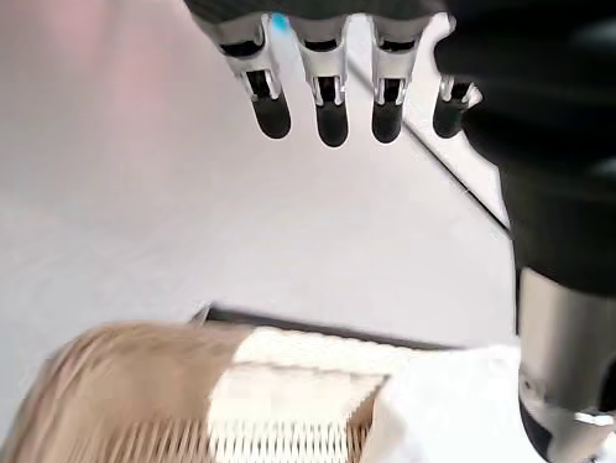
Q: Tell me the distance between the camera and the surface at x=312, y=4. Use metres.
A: Its depth is about 0.075 metres.
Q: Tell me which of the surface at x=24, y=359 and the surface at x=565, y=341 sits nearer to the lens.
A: The surface at x=565, y=341 is in front.
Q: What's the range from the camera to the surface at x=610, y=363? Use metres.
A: Its depth is about 0.066 metres.
